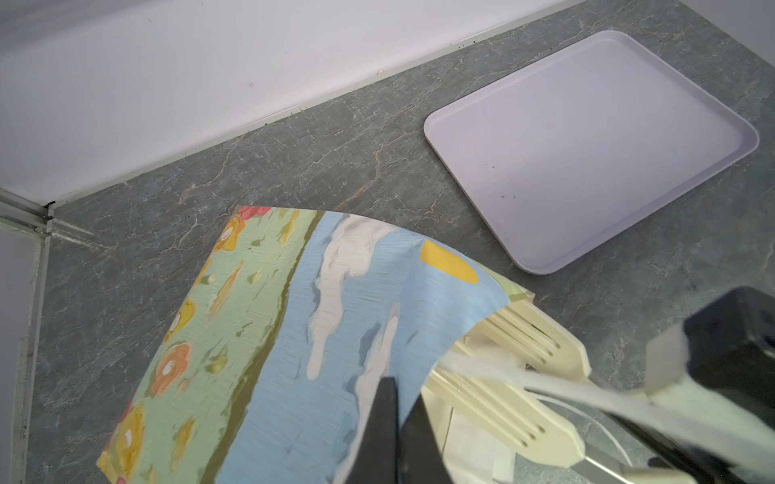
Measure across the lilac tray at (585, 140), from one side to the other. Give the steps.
Actual size ~ 28.1 cm
Edge pixels: (545, 58), (642, 218)
Size in the image = sqrt((642 - 545)**2 + (218 - 58)**2) = 187 px
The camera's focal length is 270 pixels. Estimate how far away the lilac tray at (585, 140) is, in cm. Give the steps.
Distance from the camera = focal length * actual size / size in the image = 270 * 28.1 / 187 = 40.6 cm
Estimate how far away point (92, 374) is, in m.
0.325
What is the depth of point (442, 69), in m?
0.468
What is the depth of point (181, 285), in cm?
35.8
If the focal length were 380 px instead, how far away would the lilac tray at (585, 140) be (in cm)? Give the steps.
Distance from the camera = focal length * actual size / size in the image = 380 * 28.1 / 187 = 57.1 cm
